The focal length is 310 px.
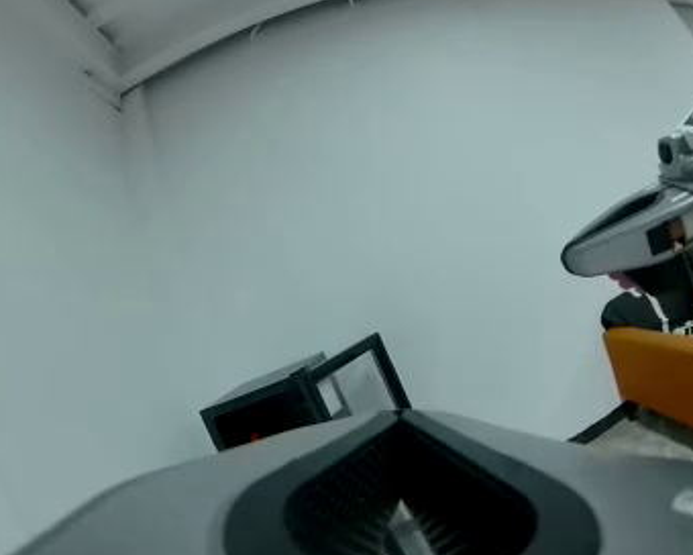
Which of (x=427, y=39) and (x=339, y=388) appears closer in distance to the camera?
(x=339, y=388)

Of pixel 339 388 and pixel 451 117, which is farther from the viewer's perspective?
pixel 451 117

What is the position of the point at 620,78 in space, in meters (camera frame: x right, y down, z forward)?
(1.698, -1.268, 1.268)

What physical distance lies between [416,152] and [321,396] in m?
1.154

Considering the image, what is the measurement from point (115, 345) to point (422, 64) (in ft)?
6.305

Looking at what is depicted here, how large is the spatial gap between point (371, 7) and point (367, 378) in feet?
6.520

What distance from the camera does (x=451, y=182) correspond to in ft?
4.464

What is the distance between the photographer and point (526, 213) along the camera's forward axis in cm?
132.2

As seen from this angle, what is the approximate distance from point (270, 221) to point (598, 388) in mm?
1898

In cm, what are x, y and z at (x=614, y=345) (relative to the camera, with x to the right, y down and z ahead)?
(133.4, 36.3, 119.4)

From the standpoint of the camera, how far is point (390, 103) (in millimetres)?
1405

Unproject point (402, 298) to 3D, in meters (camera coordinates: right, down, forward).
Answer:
(0.251, 0.098, 1.361)

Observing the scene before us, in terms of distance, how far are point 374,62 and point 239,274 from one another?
4.241 feet

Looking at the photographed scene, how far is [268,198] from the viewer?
1.434 meters

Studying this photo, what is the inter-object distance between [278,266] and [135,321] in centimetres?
66.5

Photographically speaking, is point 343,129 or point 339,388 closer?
point 339,388

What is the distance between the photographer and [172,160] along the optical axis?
1496mm

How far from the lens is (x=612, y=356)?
1.239 metres

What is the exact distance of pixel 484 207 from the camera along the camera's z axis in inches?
52.86

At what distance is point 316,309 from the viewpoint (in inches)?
54.66

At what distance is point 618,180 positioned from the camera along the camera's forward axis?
1270 millimetres
